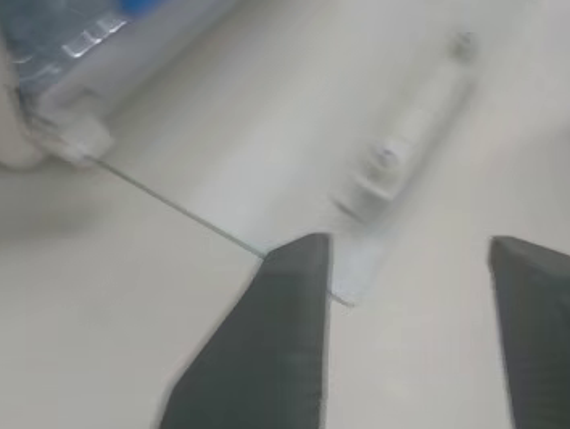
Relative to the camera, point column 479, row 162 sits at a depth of 28.2 centimetres.
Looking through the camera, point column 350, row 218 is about 26.5 centimetres away.
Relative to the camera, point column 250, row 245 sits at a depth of 25.8 centimetres.
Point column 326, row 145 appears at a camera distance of 28.6 centimetres.
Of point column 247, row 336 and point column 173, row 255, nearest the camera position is point column 247, row 336.
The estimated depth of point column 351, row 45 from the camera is 32.2 centimetres.
